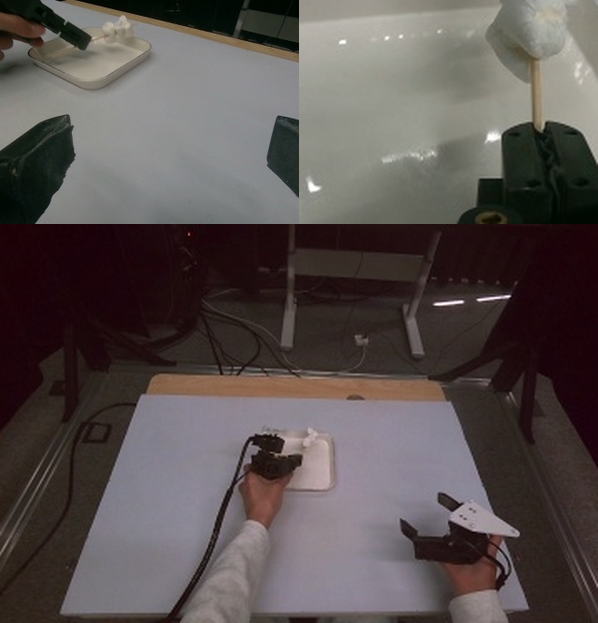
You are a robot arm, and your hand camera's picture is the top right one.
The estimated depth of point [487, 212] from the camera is 73 millimetres.
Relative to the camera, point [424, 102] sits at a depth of 136 millimetres.
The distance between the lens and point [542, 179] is 79 millimetres.
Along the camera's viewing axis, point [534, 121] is 108 millimetres out.
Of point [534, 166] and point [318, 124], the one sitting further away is point [318, 124].
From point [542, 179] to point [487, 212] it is 14 millimetres.
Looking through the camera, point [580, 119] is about 151 millimetres away.
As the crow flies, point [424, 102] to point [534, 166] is 60 millimetres.
